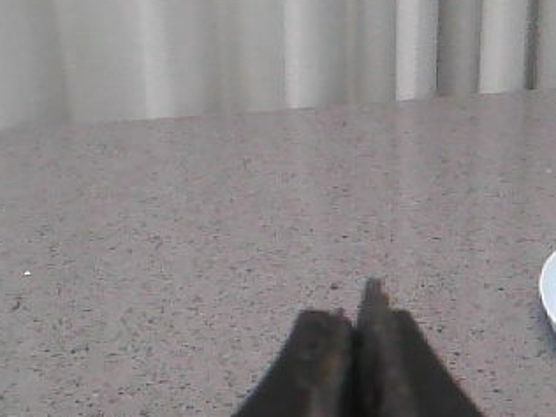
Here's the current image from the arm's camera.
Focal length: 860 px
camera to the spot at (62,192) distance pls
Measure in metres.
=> The spot at (62,192) sits about 0.669 m away.
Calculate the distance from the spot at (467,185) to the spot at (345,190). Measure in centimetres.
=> Best guess: 9.2 cm.
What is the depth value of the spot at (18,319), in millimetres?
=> 506 mm, roughly.
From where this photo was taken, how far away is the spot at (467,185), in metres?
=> Its depth is about 0.639 m.
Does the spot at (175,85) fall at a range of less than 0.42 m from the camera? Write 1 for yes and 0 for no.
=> 0
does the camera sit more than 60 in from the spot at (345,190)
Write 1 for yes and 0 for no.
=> 0
